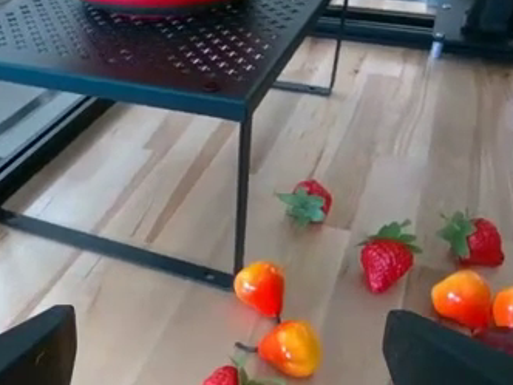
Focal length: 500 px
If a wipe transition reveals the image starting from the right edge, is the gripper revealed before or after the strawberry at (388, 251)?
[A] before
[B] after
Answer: B
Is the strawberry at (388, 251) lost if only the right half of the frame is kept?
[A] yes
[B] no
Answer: B
